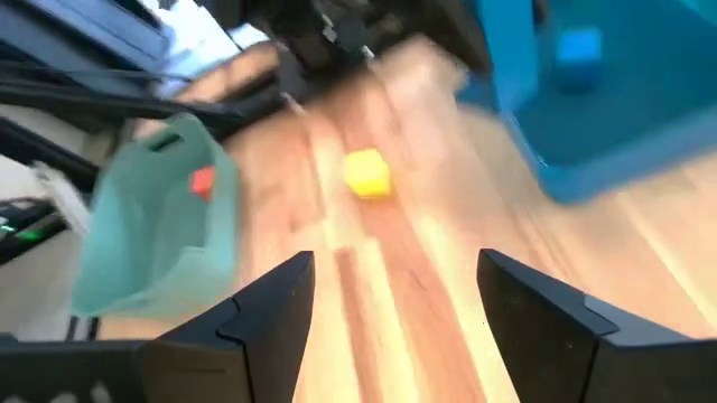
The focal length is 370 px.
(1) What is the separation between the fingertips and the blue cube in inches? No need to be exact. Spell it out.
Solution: Eleven inches.
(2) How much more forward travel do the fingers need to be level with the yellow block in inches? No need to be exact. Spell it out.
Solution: Eight inches.
